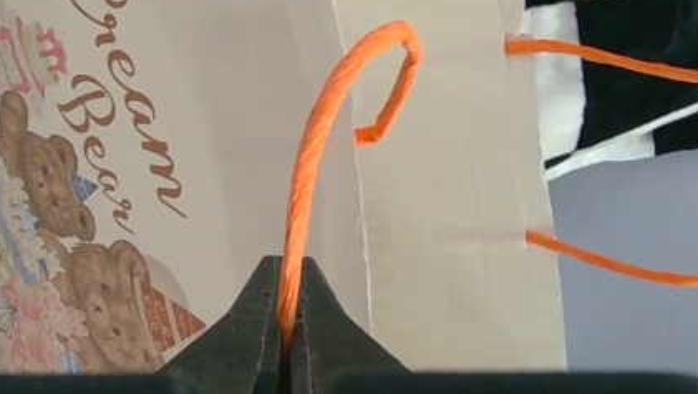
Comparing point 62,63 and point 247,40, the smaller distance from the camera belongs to point 247,40.
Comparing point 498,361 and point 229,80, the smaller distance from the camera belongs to point 229,80.
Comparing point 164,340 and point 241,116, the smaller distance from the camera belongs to point 241,116.
